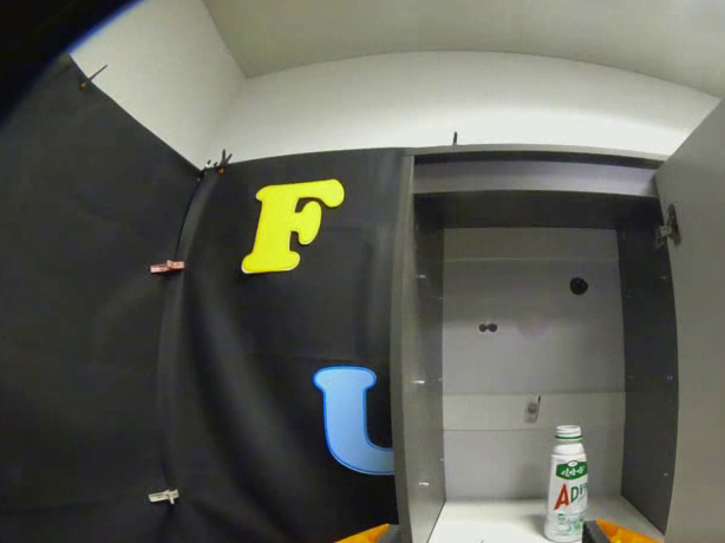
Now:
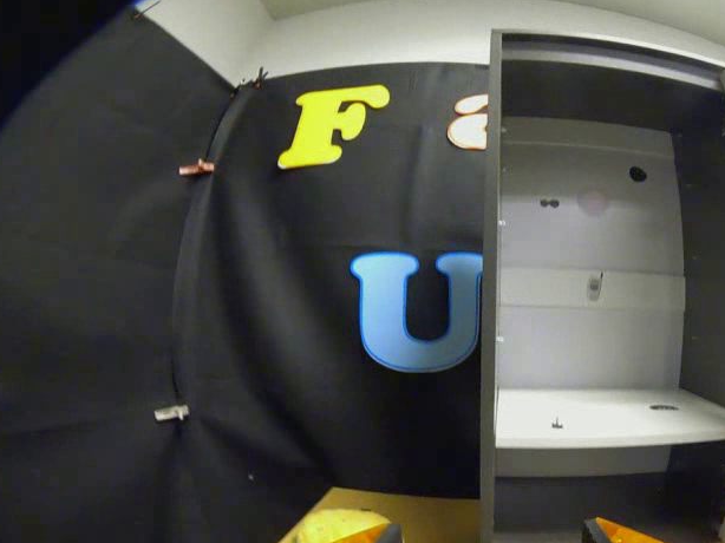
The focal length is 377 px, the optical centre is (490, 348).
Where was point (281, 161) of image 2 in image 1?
[244, 265]
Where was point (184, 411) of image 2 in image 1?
[175, 495]
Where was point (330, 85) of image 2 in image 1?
[288, 177]
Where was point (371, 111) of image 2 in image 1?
[326, 211]
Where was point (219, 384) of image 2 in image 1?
[203, 473]
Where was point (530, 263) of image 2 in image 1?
[470, 390]
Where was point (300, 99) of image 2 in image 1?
[260, 193]
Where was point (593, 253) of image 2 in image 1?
[531, 376]
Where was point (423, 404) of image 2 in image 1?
[385, 503]
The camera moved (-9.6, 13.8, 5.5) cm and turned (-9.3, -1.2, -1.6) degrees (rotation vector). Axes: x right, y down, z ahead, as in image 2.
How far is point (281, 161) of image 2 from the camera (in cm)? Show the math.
Match in image 1: (244, 265)
Lens distortion: too large to triangulate
Estimated depth ≈ 76.1 cm
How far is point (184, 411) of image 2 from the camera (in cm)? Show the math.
Match in image 1: (175, 495)
Lens distortion: too large to triangulate
Estimated depth ≈ 71.5 cm
